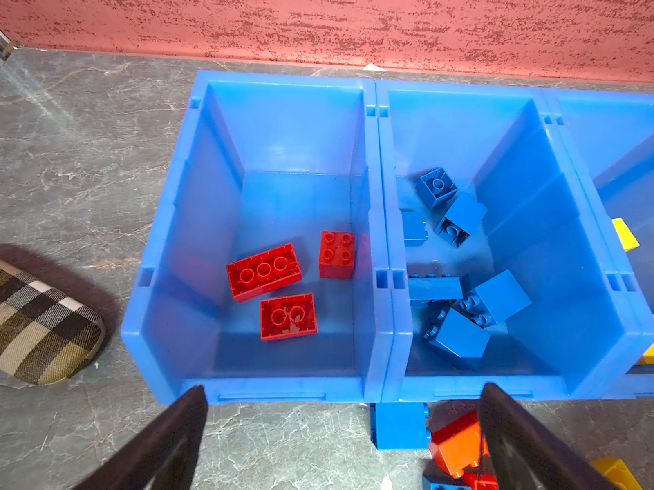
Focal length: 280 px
How much does the wrist need to advance for the fingertips to be even with the blue studded plastic brick located at [436, 189] (centimetres)?
=> The forward offset of the blue studded plastic brick located at [436, 189] from the gripper's fingertips along the tool axis is 23.6 cm.
Along the approach vector, what's the offset from the TCP to the plaid case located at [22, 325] (centimetres)?
=> In the pointing direction, the distance still to close between the jaws and the plaid case is 10.3 cm.
Is the gripper pointing at the blue studded plastic brick located at [436, 189] tightly enough, meaning within 5 cm?
=> No.
Exercise: find the lateral displacement from the fingertips to the plaid case. Measure in centimetres.
=> Taken left-right from the claw, the plaid case is located 25.3 cm left.
